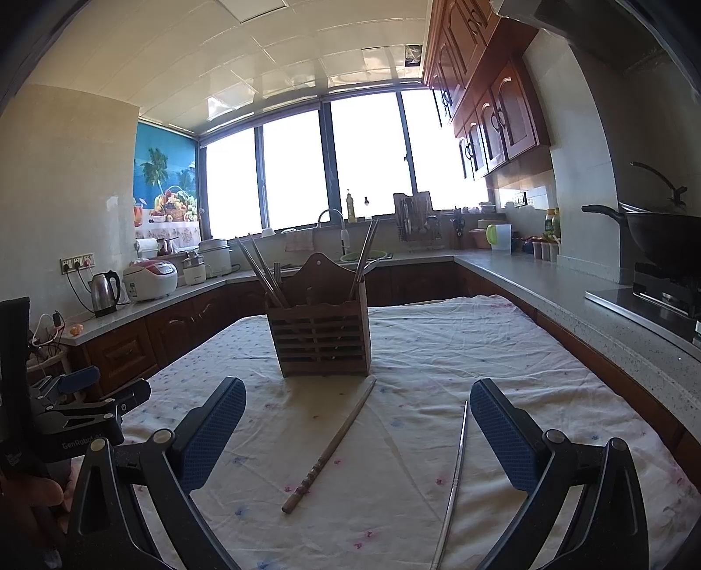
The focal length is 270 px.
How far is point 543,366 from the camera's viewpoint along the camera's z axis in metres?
0.320

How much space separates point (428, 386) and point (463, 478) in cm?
16.5

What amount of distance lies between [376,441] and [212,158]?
2.907 metres

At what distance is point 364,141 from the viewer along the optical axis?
1992 millimetres

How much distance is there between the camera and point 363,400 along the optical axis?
33.1 cm

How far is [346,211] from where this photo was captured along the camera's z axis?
6.664ft

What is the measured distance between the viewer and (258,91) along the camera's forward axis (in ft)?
5.358

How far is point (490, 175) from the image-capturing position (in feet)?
4.338

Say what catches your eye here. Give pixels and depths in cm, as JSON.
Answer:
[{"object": "metal chopstick", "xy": [455, 478], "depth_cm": 18.5}, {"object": "holder", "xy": [320, 331], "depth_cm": 39.0}, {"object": "wooden chopstick", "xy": [333, 443], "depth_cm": 25.4}]

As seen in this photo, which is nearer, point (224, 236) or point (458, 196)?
point (458, 196)

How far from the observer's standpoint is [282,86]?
1.649 meters

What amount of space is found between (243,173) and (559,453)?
2716 mm

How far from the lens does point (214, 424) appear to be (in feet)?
0.244

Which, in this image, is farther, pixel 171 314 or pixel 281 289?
pixel 171 314

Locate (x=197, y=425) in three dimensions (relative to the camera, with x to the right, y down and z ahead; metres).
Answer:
(-0.049, 0.039, 0.067)

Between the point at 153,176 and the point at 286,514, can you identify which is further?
the point at 153,176

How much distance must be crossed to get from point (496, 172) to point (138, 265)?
2.056 metres

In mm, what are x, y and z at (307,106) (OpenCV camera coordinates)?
(-434, -1735, 1923)
